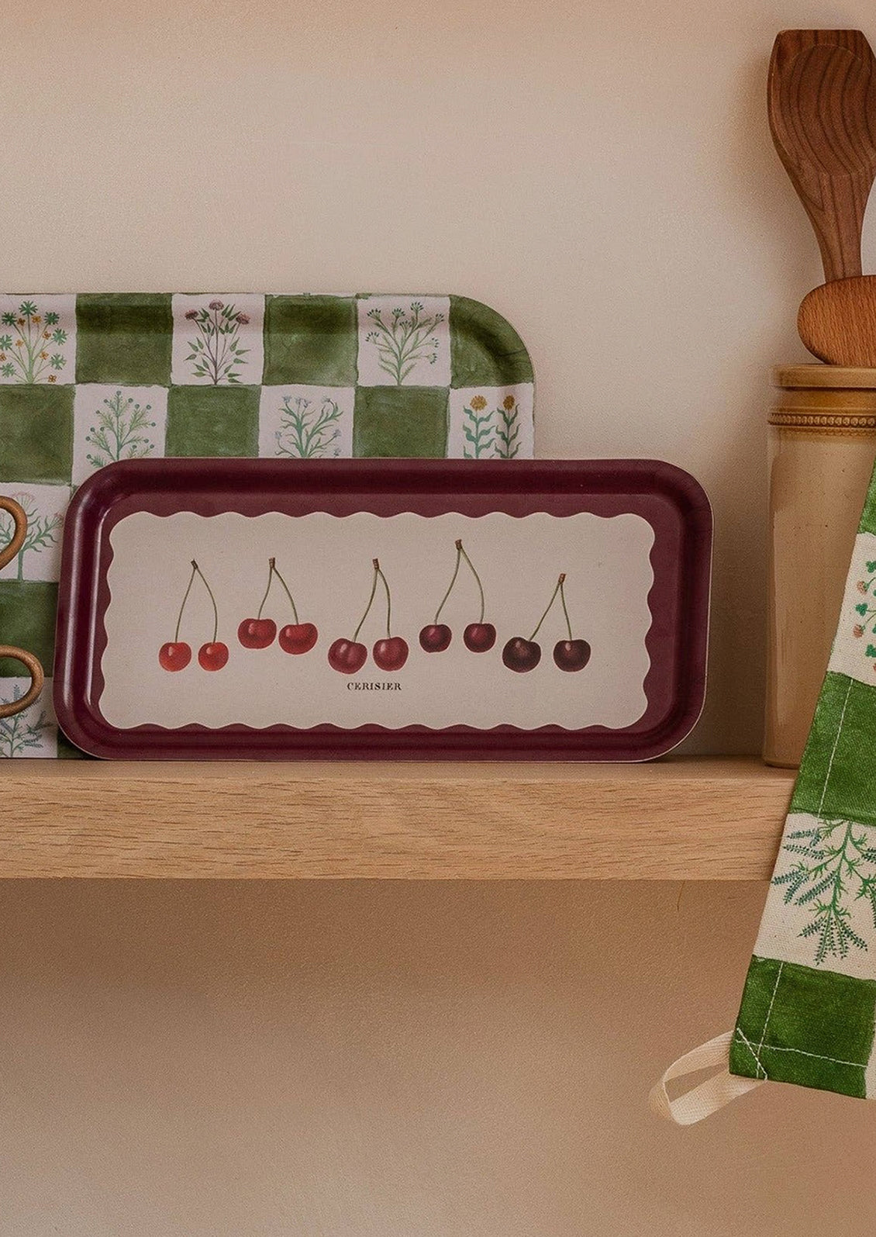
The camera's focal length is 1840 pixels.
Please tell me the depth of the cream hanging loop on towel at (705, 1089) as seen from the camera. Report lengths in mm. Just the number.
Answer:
839
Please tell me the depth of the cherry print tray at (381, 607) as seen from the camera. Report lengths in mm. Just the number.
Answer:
923
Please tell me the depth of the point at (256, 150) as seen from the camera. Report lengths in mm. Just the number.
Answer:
981
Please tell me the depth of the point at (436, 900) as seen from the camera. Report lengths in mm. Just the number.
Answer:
1007
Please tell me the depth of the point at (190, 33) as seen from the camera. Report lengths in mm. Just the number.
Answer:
980
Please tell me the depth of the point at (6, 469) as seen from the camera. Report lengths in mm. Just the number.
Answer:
950
